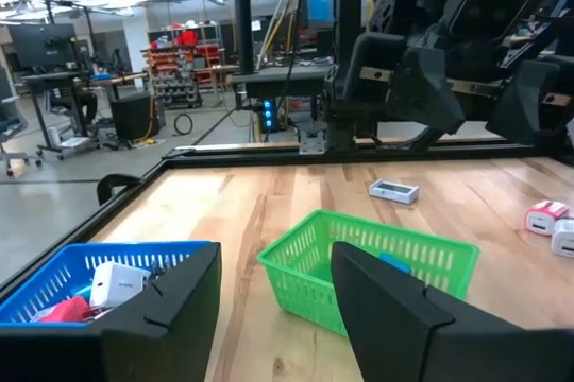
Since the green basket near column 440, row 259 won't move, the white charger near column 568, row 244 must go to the left in the image to meet it.
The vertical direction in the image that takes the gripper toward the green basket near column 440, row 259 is down.
